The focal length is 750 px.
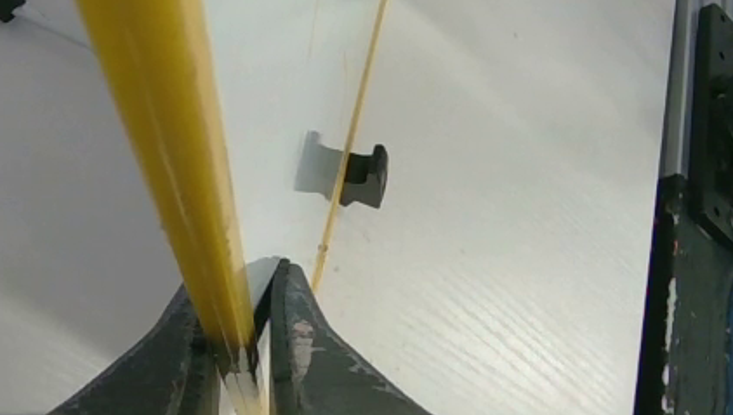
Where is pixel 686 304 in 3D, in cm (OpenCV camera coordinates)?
(18.2, 5.6, 46.8)

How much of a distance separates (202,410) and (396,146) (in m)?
0.274

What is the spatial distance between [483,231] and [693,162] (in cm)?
20.8

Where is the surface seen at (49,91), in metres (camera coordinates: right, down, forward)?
(-0.108, -0.040, 0.242)

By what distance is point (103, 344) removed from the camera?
232 mm

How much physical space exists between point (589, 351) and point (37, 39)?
303mm

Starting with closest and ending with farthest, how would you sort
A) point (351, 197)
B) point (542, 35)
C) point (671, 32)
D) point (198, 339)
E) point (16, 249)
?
point (198, 339), point (16, 249), point (351, 197), point (542, 35), point (671, 32)

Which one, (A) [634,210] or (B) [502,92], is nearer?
(B) [502,92]

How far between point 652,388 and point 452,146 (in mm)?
176

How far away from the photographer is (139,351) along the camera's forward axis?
96 mm

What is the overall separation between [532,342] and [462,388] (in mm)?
55

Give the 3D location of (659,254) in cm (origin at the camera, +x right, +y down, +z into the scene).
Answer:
(16.9, 2.7, 47.3)

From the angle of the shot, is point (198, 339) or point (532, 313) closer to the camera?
point (198, 339)

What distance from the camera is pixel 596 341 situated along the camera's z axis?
1.334 ft

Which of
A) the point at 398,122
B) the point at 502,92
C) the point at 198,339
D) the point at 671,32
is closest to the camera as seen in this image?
the point at 198,339

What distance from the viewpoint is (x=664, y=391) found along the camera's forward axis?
43.2cm

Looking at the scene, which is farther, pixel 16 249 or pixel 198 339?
pixel 16 249

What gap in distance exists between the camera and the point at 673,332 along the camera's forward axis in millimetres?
453

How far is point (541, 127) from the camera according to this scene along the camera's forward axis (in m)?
0.425

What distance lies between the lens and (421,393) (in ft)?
1.040

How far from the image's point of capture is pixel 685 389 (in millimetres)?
445

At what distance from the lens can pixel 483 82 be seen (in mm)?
403

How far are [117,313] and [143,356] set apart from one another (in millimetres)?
155
